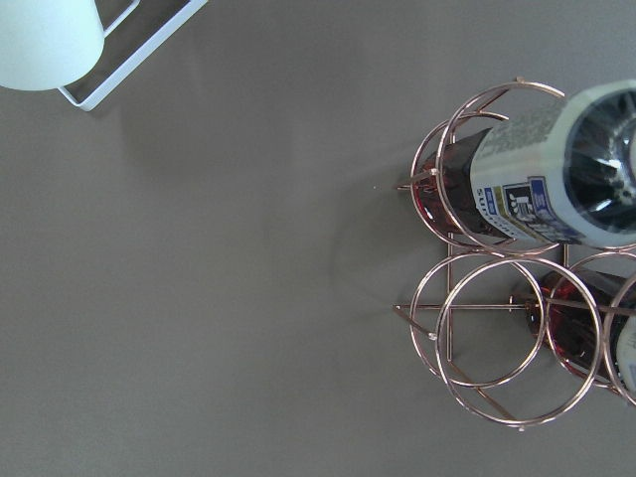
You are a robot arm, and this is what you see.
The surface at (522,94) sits 33.9 centimetres from the camera.
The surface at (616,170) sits 16.8 centimetres from the camera.
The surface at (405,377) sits 34.5 centimetres from the camera.
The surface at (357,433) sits 34.5 centimetres from the camera.
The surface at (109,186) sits 33.2 centimetres from the camera.
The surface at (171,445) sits 34.2 centimetres from the camera.
